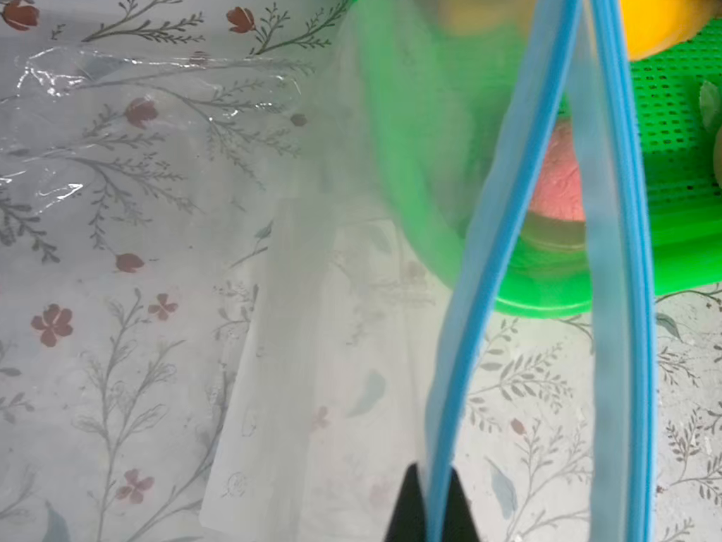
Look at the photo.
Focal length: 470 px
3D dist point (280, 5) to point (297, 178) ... 10.0 cm
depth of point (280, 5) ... 28.1 cm
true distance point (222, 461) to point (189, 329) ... 6.1 cm
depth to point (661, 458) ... 28.0 cm
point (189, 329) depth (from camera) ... 25.6 cm
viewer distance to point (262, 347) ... 25.9 cm
